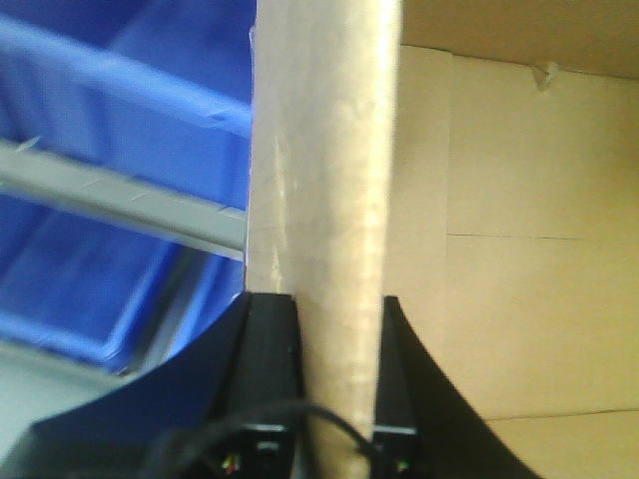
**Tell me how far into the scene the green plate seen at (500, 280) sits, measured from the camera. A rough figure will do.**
Not found.

